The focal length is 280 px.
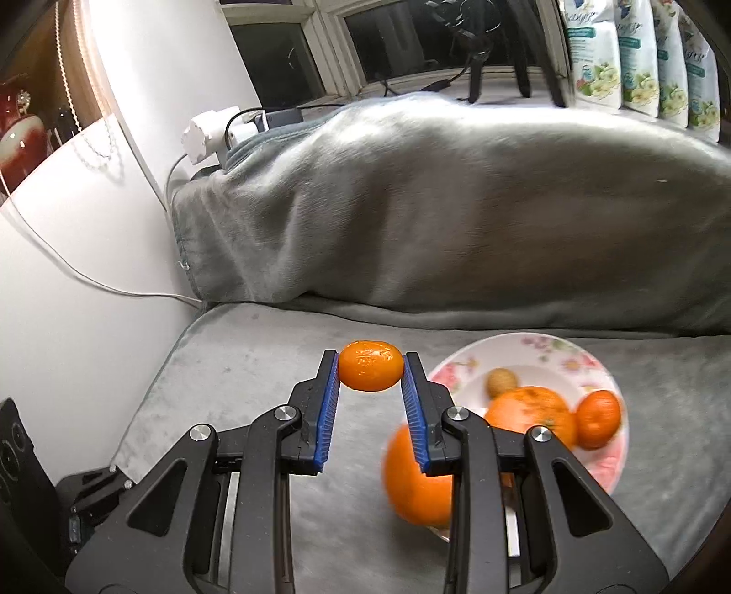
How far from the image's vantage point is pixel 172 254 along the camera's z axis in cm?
39.0

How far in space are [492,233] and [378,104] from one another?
0.138m

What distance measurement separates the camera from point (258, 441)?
6.4cm

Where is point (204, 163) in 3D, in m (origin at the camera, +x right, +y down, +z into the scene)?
(-0.290, -0.223, 0.404)

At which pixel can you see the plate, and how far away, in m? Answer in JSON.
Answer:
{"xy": [570, 357], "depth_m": 0.184}

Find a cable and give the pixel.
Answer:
(90, 280)

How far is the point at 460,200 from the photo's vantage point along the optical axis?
18.2cm

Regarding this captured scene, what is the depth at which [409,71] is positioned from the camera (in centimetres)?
77.2

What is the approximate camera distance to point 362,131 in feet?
0.636

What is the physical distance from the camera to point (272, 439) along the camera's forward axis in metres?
0.066

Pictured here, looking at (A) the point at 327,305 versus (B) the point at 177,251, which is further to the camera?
(B) the point at 177,251

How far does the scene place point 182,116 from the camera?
344mm

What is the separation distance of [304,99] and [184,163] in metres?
0.558

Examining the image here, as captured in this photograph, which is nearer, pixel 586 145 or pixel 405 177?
pixel 586 145

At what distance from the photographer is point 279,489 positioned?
0.050m

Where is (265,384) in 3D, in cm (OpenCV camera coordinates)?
(-11.7, 11.0, 29.4)

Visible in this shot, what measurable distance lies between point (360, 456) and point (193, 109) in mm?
579

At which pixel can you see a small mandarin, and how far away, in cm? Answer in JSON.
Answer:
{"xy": [371, 371], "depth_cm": 10.8}

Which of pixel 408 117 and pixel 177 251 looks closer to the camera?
pixel 408 117

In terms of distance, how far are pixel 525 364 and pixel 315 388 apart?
0.191 m

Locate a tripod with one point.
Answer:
[480,55]
